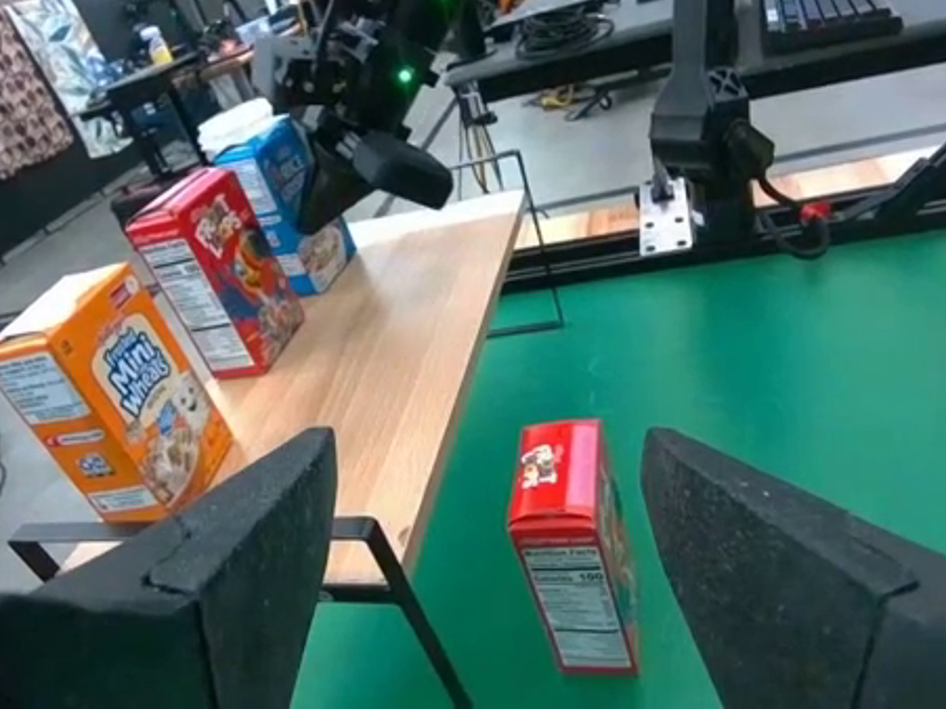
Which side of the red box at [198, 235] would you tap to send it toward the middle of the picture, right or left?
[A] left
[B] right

[A] left

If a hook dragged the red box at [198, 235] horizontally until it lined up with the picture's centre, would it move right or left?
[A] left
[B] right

[B] right

